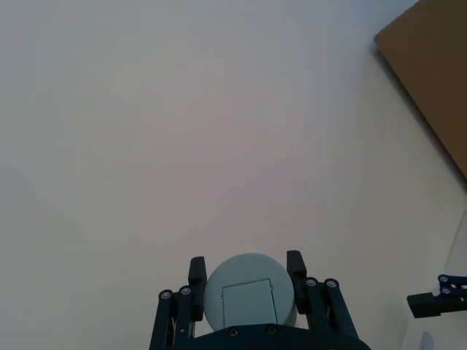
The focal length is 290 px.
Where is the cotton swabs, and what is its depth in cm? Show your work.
Pixel: (249, 295)
Opposite edges: (204, 293), (292, 288)
Apparent size = √((292 − 204)² + (293 − 288)²) = 88 px
Physical size ≈ 5.2 cm
Depth = focal length × physical size / apparent size = 290 × 5.2 / 88 = 17.1 cm
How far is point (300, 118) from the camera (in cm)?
55.2
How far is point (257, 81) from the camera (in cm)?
51.3
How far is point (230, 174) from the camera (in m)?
0.450
